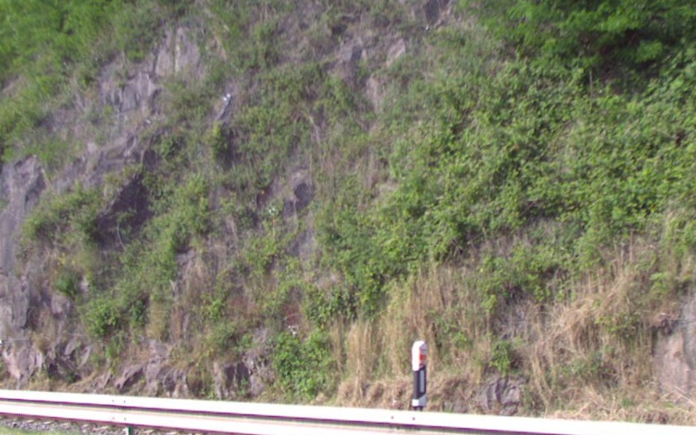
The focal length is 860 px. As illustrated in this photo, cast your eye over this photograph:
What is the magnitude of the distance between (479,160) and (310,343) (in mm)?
5111

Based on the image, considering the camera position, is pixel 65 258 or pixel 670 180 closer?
pixel 670 180

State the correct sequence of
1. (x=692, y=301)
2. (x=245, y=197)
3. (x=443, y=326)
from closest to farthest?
1. (x=692, y=301)
2. (x=443, y=326)
3. (x=245, y=197)

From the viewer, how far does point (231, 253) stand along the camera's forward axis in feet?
70.4

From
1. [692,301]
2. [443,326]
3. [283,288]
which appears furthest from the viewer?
[283,288]

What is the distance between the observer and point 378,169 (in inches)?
770

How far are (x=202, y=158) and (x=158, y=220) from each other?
199cm

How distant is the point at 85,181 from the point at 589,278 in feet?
48.4

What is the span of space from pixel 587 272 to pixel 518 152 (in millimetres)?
2667

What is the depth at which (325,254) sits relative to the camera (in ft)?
61.2

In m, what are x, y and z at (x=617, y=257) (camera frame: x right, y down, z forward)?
(4.73, 0.72, 15.47)

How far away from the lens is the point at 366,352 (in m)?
17.5

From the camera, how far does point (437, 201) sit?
17.6m

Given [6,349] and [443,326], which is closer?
[443,326]

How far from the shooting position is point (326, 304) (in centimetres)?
1865

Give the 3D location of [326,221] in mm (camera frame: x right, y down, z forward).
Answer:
(-487, 97, 19141)

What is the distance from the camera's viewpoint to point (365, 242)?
17489mm

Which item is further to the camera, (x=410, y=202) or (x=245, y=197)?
(x=245, y=197)

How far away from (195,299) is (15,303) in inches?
308

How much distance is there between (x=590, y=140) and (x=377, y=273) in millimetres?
4779

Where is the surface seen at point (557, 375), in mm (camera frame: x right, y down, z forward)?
(3687, 2720, 15130)

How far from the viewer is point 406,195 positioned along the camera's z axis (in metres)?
17.8

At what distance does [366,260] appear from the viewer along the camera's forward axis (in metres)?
17.7
